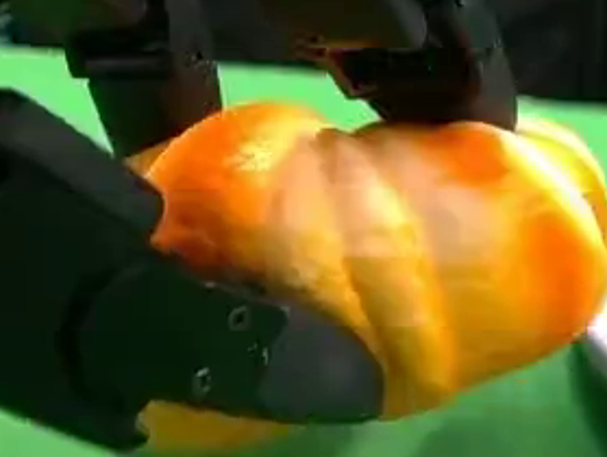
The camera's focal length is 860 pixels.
Operator: Which is nearer in depth, pixel <518, 397> or pixel <523, 268>?
Robot: Pretty sure it's pixel <523, 268>.
Operator: Less than 100 mm from the camera: is that where pixel <544, 405> is? Return a boolean.
Robot: False
Operator: What is the distance between the camera and pixel <481, 162> (millimeters)?
Robot: Close to 137 mm.
Operator: Depth reading at pixel <370, 262> (millimeters)?
Robot: Its depth is about 128 mm.
Operator: How far from pixel <481, 162> is pixel <370, 262> (millimeters)?
Robot: It comes to 26 mm.
